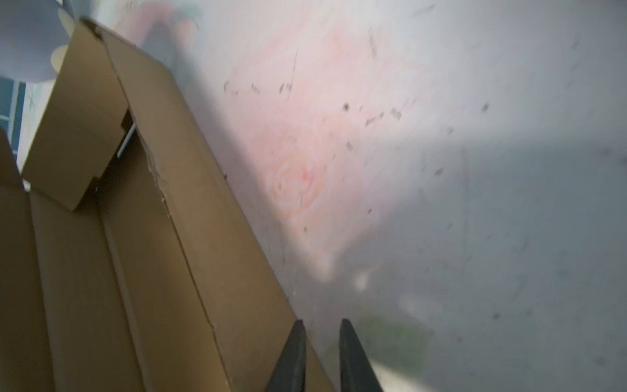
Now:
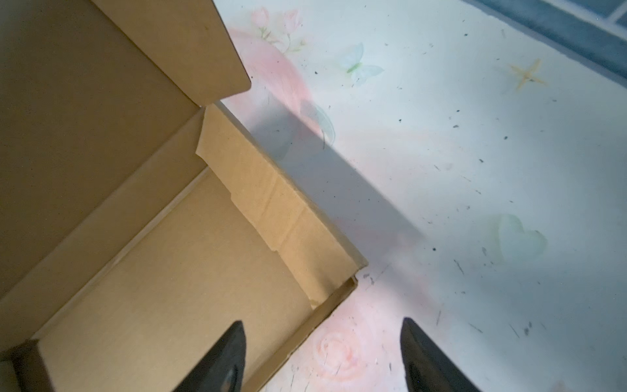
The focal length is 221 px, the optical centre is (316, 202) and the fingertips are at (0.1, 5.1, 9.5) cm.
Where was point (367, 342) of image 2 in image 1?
[314, 144]
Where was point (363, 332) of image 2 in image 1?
[305, 139]
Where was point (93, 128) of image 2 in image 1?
out of view
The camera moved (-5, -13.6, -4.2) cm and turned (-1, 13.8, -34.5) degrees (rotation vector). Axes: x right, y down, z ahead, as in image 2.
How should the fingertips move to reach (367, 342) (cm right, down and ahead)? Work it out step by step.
Same point in image 1: (314, 144)
Lens distortion: small
Corrected for the turn = (314, 144) rotated by (1, -13.8, 34.5) degrees = (298, 133)
Shift in y = 133 - 342 = -209 px
Pixels from centre = 133 - 202 = -69 px
Depth = (focal length * move down - pixels from centre * move ahead) / shift = (221 * (-13.6) - (-69) * (-4.2)) / (-209) = (-3005.6 - 289.8) / (-209) = -3295.4 / (-209) = 15.8 cm
Right of the camera ~ 3.7 cm
Down from the camera ~ 9.3 cm
Offset = (right, down, depth) - fingertips = (3.7, 9.3, 15.8) - (0.1, 5.1, 9.5) = (3.6, 4.2, 6.3) cm
Between the fingers? no
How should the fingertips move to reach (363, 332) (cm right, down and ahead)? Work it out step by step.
Same point in image 1: (305, 139)
Lens distortion: small
Corrected for the turn = (305, 139) rotated by (1, -13.8, 34.5) degrees = (294, 123)
Shift in y = 123 - 332 = -209 px
Pixels from centre = 123 - 202 = -79 px
Depth = (focal length * move down - pixels from centre * move ahead) / shift = (221 * (-13.6) - (-79) * (-4.2)) / (-209) = (-3005.6 - 331.8) / (-209) = -3337.4 / (-209) = 16.0 cm
Right of the camera ~ 3.4 cm
Down from the camera ~ 8.7 cm
Offset = (right, down, depth) - fingertips = (3.4, 8.7, 16.0) - (0.1, 5.1, 9.5) = (3.3, 3.6, 6.5) cm
Between the fingers? no
